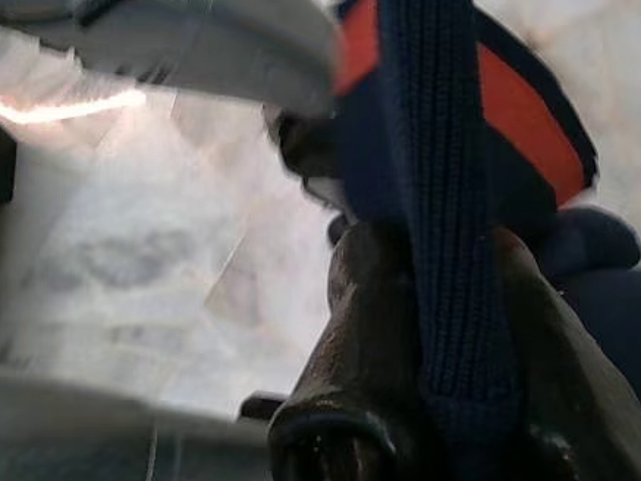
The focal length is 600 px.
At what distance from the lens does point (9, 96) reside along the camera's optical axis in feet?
3.57

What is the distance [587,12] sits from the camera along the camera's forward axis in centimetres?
79.7

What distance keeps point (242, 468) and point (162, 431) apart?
5.4cm

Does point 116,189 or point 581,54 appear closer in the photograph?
point 581,54

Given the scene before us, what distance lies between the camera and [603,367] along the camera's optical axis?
0.06 metres

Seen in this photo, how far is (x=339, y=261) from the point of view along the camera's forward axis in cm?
8.2

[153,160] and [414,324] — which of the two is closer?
[414,324]

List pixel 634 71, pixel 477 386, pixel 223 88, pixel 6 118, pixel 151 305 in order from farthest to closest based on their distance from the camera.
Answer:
pixel 6 118
pixel 151 305
pixel 634 71
pixel 223 88
pixel 477 386

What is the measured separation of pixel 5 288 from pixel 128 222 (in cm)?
23.5

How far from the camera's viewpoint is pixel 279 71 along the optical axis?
0.38 meters

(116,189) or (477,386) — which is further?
(116,189)

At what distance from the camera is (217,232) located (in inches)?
34.97

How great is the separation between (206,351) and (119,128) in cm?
40.6

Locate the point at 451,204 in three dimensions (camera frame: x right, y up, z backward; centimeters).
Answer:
(1.3, 0.4, -5.8)

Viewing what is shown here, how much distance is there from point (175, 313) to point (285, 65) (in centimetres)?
57.5

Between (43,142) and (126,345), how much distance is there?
39.9 centimetres

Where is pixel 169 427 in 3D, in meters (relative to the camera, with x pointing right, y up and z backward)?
(-0.069, -0.086, -0.279)

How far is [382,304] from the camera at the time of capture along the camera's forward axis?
0.220ft

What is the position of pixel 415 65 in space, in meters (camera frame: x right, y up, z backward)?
(0.010, 0.018, -0.060)

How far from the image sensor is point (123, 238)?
939 mm

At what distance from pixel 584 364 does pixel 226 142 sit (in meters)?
0.89

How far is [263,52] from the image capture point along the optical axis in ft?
1.19

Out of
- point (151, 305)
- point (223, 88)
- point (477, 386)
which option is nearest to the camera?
point (477, 386)
